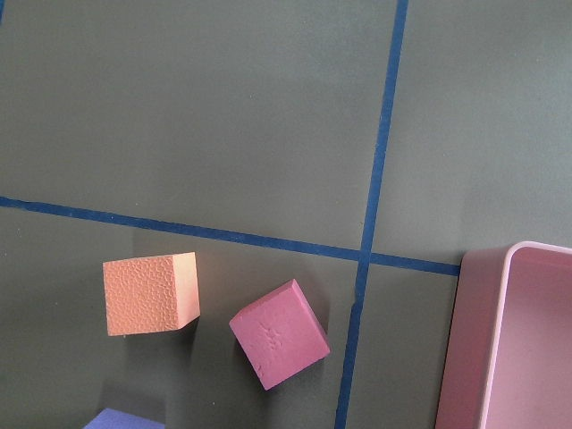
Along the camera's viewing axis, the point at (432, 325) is 382mm out.
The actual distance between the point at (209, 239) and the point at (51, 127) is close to 194mm.
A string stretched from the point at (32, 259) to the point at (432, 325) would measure 388mm.
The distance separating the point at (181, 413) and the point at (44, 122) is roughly 314mm.
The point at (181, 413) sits 390mm from the camera.
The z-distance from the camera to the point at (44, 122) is 410mm.
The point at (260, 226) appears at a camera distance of 394mm.
